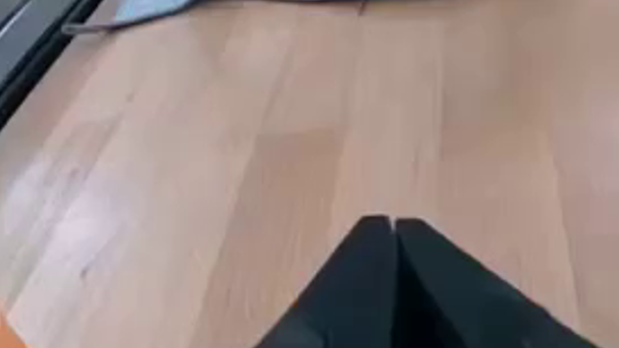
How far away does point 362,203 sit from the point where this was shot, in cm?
Around 31.3 cm
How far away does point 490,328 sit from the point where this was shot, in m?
Around 0.070 m
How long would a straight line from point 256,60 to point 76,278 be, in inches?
Around 7.0 in
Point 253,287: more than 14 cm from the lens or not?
Yes
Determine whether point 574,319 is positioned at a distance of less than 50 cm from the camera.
Yes
